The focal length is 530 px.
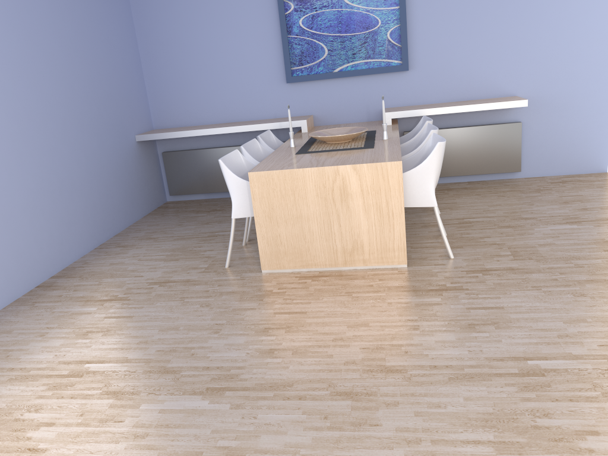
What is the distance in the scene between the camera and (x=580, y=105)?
5186mm

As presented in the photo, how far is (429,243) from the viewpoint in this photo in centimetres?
391

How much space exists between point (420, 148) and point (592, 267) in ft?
4.76

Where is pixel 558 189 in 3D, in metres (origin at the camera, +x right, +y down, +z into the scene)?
(2.38, -0.36, 4.92)

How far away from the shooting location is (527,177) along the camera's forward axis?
5476mm

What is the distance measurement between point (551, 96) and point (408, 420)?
14.0ft

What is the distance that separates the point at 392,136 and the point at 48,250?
288 centimetres

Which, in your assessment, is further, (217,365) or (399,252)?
(399,252)

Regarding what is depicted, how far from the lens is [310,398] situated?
7.35 feet

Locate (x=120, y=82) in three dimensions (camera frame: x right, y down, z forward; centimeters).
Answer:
(-184, -146, 527)

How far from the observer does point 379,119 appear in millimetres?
5527

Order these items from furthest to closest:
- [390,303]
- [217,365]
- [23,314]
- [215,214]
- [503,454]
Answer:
[215,214], [23,314], [390,303], [217,365], [503,454]

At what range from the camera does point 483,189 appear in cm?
522

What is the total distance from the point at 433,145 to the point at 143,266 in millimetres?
2364

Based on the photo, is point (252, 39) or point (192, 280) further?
point (252, 39)

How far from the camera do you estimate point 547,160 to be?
5.39 metres

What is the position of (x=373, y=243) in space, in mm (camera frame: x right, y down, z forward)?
(459, 101, 3496)

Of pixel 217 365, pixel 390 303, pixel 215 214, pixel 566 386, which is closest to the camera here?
pixel 566 386

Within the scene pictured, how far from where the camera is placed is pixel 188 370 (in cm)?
256

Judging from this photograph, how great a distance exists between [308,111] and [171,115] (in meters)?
1.54

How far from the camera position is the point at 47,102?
13.6 feet

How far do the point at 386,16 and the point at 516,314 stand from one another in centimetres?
349
